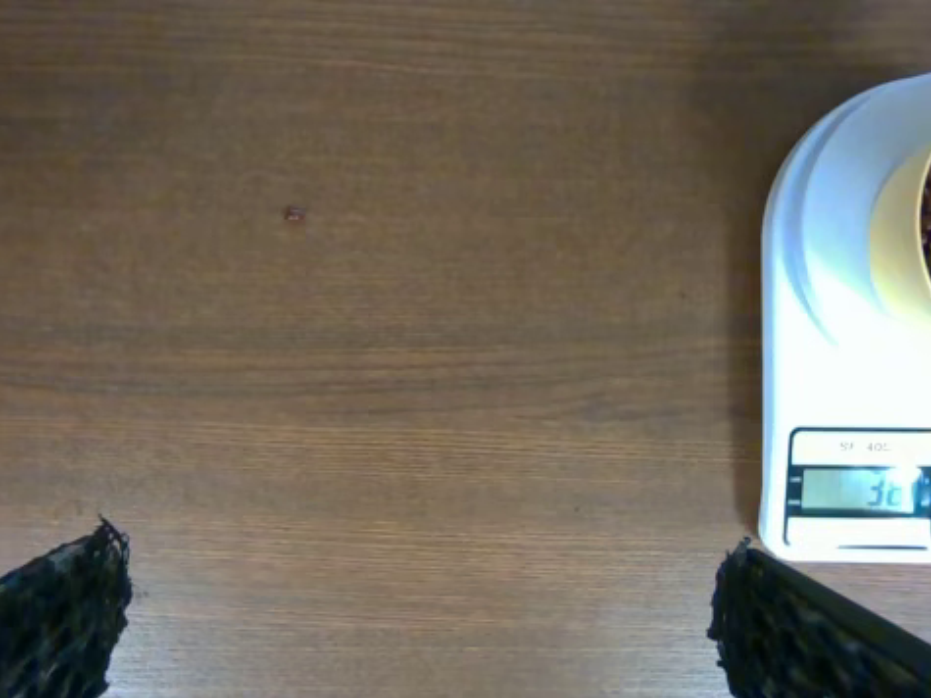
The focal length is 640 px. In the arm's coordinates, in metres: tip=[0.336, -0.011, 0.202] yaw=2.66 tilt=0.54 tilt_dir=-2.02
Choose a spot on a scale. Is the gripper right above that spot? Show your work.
Scale: pixel (908, 422)
Spot straight below the gripper: (439, 460)
Gap right in the image ≈ 0.212 m
Gap up in the image ≈ 0.020 m
Image right, in the arm's axes = (cos(yaw), sin(yaw)) = (cos(2.66), sin(2.66)) = (-0.886, 0.463)
Image up, in the arm's axes = (-sin(yaw), cos(yaw)) = (-0.463, -0.886)
Move = gap right × image right + gap up × image up = 0.212 × (-0.886, 0.463) + 0.020 × (-0.463, -0.886) = (-0.197, 0.080) m
Goal = tip + move = (0.336, -0.011) + (-0.197, 0.080) = (0.139, 0.069) m
Distance to move = √((-0.197)² + 0.080²) = 0.213 m
Lined up (within 0.02 m)? 0.213 ≥ 0.02, so no
